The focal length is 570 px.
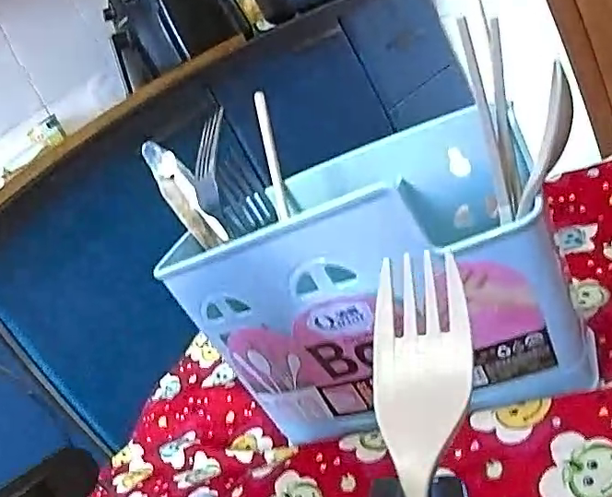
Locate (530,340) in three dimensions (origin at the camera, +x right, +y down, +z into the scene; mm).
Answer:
(100, 40, 236)

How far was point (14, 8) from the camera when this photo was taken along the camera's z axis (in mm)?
1115

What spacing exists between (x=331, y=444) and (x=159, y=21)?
38.28 inches

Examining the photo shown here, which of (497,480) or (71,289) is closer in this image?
(497,480)

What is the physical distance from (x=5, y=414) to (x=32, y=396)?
43 mm

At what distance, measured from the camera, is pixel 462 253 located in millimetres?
222

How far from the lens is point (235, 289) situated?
0.891 ft

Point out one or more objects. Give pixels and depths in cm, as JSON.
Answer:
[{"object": "box", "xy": [500, 301], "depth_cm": 23.0}, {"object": "white plastic fork", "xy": [420, 357], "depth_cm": 13.5}]

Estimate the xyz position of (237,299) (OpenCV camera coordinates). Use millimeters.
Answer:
(-34, 24, 275)

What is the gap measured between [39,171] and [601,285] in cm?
62.8

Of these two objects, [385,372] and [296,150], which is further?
[296,150]

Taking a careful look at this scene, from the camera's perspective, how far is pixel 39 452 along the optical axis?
0.63 metres

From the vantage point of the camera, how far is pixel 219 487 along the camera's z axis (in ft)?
1.05

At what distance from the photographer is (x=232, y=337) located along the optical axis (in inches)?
11.46

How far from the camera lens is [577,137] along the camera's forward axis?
4.461ft

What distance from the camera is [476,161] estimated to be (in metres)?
0.26

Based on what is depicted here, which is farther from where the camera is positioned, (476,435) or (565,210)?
(565,210)

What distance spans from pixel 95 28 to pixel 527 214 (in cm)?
131.9
